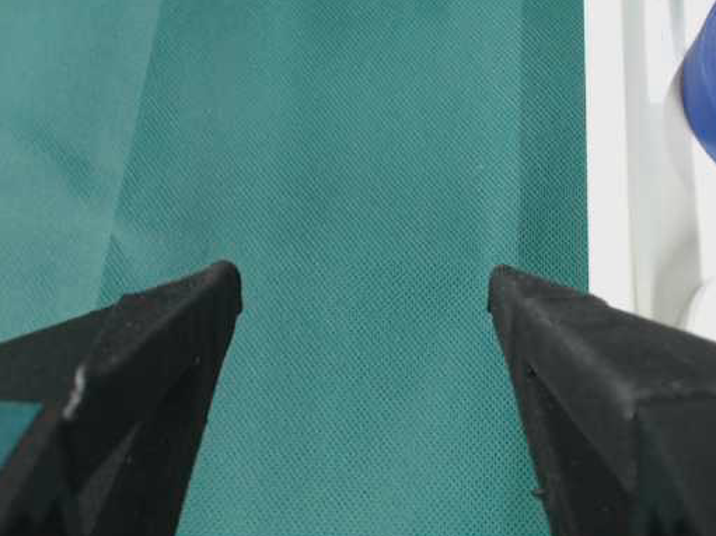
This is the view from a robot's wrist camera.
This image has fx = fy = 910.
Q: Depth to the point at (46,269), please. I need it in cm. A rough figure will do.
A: 27 cm
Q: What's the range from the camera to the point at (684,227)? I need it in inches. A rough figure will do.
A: 11 in
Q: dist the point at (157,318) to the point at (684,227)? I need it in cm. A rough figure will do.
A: 19 cm
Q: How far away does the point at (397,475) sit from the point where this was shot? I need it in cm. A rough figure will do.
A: 25 cm
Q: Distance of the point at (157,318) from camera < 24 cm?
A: yes
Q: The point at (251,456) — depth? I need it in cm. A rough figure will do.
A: 25 cm
